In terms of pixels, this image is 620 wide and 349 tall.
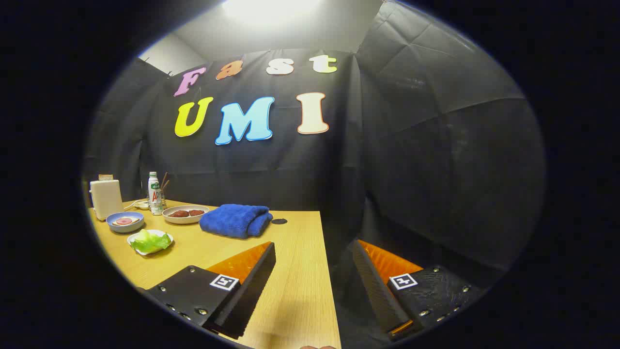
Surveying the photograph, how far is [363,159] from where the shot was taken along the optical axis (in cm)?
63.1

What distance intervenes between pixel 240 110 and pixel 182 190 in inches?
23.01

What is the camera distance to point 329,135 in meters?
0.62

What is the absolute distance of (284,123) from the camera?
0.62m

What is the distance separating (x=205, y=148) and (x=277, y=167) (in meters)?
0.40

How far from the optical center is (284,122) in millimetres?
622

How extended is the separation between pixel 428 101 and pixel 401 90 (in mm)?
125

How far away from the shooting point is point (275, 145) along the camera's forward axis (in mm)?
630

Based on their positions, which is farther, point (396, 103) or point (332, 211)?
point (332, 211)

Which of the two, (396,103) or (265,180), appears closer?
(396,103)

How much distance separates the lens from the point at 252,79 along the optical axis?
586 millimetres

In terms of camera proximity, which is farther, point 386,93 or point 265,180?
point 265,180

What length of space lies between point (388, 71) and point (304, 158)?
0.58 meters

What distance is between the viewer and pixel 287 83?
1.929ft

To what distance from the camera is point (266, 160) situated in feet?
2.09

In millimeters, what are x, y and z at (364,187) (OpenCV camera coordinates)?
(220, 57, 653)

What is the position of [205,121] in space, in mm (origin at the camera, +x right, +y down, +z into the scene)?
(-561, -324, 607)

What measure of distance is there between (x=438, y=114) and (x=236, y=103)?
0.91m

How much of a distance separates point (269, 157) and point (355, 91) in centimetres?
51.2

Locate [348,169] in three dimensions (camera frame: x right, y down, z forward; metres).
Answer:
(0.143, -0.031, 0.645)

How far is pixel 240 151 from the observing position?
2.062ft
